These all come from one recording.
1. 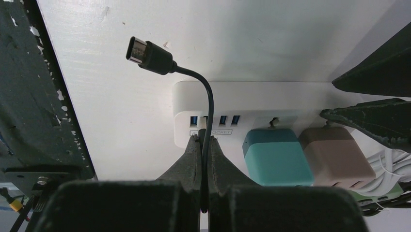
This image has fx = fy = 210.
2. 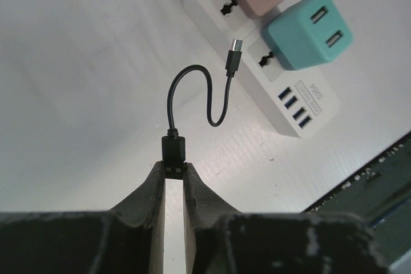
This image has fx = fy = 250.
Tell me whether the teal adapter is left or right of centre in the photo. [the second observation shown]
right

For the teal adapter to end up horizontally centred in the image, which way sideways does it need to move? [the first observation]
left

